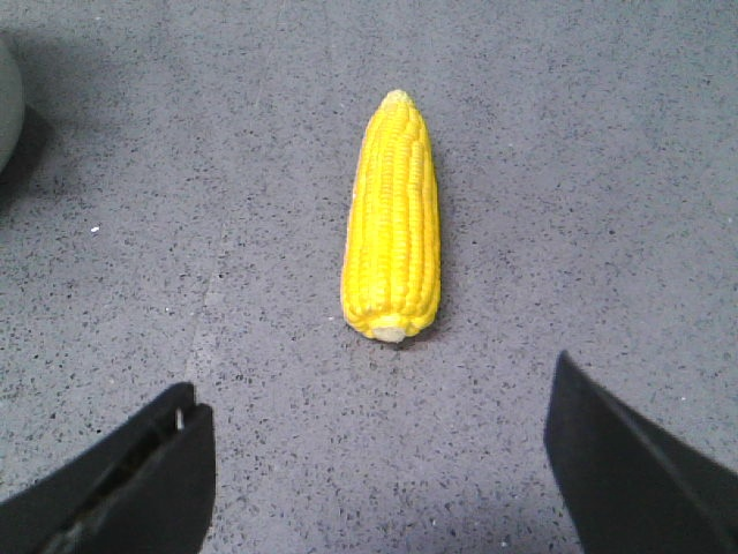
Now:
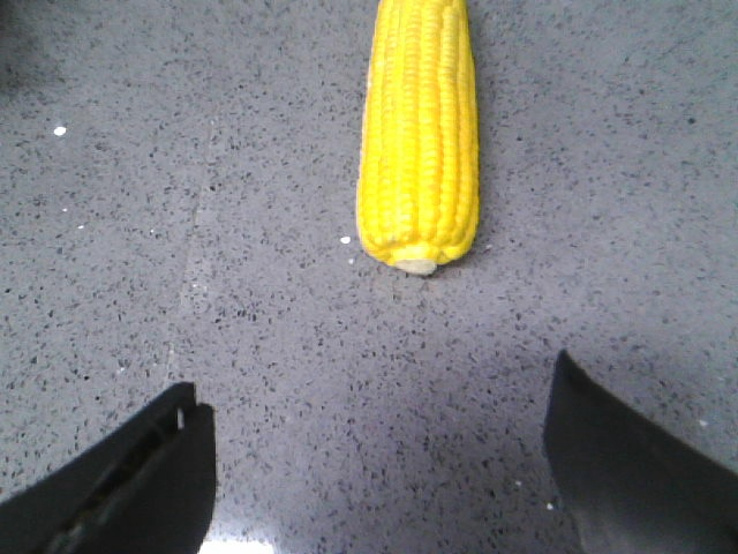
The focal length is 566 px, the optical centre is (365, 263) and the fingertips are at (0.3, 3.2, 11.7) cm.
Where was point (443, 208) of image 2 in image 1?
[410, 285]
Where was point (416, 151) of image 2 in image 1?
[389, 242]
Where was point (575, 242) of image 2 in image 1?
[521, 323]
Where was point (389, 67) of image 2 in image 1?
[369, 182]
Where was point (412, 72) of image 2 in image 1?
[387, 185]
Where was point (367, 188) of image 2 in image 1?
[350, 271]
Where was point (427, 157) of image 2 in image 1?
[398, 246]
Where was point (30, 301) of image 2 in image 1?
[55, 366]
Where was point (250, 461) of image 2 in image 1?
[240, 504]
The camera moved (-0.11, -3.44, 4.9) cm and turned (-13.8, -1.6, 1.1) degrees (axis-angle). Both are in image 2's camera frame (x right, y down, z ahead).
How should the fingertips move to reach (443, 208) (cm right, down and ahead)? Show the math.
In image 1: (410, 285)
Lens distortion: small
Corrected for the turn = (410, 285) rotated by (13.8, 1.6, -1.1) degrees = (426, 146)
Shift in y = 146 − 208 = -62 px
Pixels from centre = 146 − 263 = -117 px
Depth = (focal length × move down − pixels from centre × move ahead) / shift = (566 × (-3.44) − (-117) × 4.9) / (-62) = (-1947.04 − (-573.3)) / (-62) = -1373.74 / (-62) = 22.2 cm
Right of the camera = (x − centre x) × depth / focal length = (443 − 365) × 22.2 / 566 = 3.1 cm
Down from the camera = (y − centre y) × depth / focal length = (208 − 263) × 22.2 / 566 = -2.2 cm
Offset = (right, down, depth) − fingertips = (3.1, -2.2, 22.2) − (0.3, 3.2, 11.7) = (2.8, -5.4, 10.5) cm
Between the fingers? no
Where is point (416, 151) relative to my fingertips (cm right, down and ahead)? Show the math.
In image 1: (389, 242)
Lens distortion: small
Corrected for the turn = (389, 242) rotated by (13.8, 1.6, -1.1) degrees = (404, 101)
Shift in y = 101 − 151 = -50 px
Pixels from centre = 101 − 263 = -162 px
Depth = (focal length × move down − pixels from centre × move ahead) / shift = (566 × (-3.44) − (-162) × 4.9) / (-50) = (-1947.04 − (-793.8)) / (-50) = -1153.24 / (-50) = 23.1 cm
Right of the camera = (x − centre x) × depth / focal length = (416 − 365) × 23.1 / 566 = 2.1 cm
Down from the camera = (y − centre y) × depth / focal length = (151 − 263) × 23.1 / 566 = -4.6 cm
Offset = (right, down, depth) − fingertips = (2.1, -4.6, 23.1) − (0.3, 3.2, 11.7) = (1.8, -7.8, 11.4) cm
Between the fingers? no
